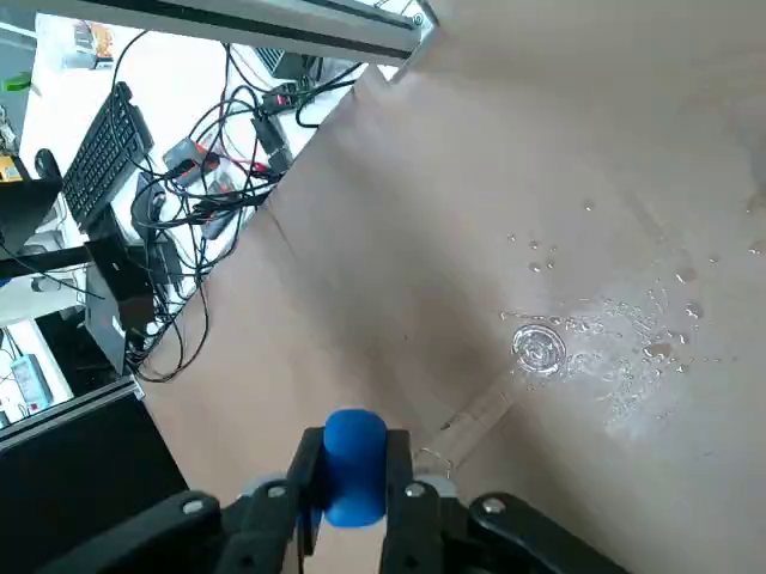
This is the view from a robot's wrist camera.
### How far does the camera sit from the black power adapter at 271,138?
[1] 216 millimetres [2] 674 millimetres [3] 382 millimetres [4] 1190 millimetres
2

